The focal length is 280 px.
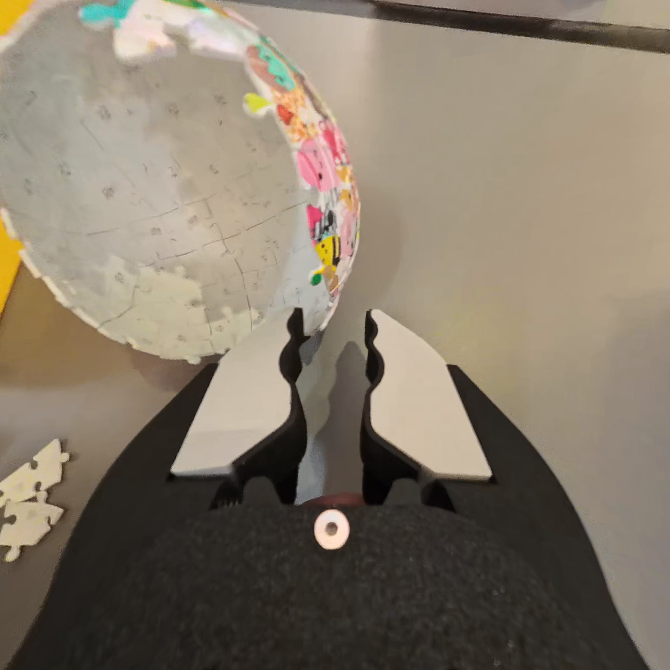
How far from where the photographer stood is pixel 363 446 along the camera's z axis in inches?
3.02

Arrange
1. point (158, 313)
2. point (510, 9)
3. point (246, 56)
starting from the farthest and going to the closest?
point (510, 9), point (158, 313), point (246, 56)

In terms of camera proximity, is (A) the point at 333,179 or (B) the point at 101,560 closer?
(B) the point at 101,560

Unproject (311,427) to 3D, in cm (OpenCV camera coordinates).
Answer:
(-1.4, 5.4, 16.5)

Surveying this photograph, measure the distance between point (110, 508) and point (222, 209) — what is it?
3.72 inches

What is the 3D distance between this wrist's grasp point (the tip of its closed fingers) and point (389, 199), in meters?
0.11

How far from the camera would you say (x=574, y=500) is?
142 millimetres

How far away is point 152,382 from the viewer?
18.2 centimetres

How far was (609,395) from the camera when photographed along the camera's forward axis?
15.2cm

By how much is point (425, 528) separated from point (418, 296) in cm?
14.7

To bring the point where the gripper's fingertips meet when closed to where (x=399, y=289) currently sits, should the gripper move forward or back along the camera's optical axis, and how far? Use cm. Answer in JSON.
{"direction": "forward", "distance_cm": 3.8}

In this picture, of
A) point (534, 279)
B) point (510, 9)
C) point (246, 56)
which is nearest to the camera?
point (246, 56)

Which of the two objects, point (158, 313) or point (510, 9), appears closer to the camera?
point (158, 313)

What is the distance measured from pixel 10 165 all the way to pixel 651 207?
31.5 centimetres

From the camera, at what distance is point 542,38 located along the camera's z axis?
0.722 ft

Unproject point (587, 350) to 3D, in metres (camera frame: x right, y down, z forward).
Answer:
(0.143, 0.009, 0.160)

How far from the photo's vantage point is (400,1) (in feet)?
0.81

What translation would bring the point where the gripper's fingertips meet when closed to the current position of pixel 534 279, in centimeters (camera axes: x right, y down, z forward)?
(12.3, -2.4, 3.0)

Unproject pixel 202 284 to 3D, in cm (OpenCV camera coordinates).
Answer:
(-5.7, -2.2, 12.1)

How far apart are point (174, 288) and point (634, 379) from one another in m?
0.24

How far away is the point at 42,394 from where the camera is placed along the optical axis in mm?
187

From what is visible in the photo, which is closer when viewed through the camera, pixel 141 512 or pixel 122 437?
pixel 141 512

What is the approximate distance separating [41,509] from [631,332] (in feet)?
1.17

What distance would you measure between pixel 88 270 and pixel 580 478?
0.24 metres

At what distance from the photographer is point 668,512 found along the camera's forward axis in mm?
137

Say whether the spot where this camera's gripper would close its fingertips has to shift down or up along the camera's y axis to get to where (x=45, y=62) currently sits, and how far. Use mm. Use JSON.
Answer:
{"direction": "up", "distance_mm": 67}

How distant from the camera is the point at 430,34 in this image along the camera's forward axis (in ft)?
0.77
